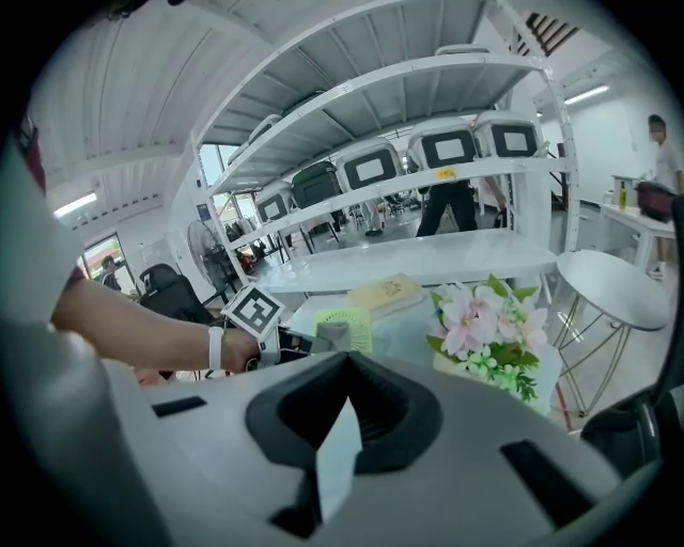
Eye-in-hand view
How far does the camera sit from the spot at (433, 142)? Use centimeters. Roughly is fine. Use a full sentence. From where the picture was taken, the spot at (433, 142) is about 54 centimeters away.
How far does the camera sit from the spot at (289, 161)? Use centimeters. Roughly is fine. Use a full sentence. From where the picture was taken, the spot at (289, 161) is about 104 centimeters away.
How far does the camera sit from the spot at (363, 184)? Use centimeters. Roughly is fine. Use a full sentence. From where the picture was taken, the spot at (363, 184) is about 74 centimeters away.
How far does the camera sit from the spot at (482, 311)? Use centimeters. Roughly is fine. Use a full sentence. From where the picture was taken, the spot at (482, 311) is about 15 centimeters away.
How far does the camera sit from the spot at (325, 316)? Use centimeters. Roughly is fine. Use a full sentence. From where the picture was taken, the spot at (325, 316) is about 36 centimeters away.
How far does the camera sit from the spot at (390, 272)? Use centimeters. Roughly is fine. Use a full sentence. From where the picture was taken, the spot at (390, 272) is about 75 centimeters away.
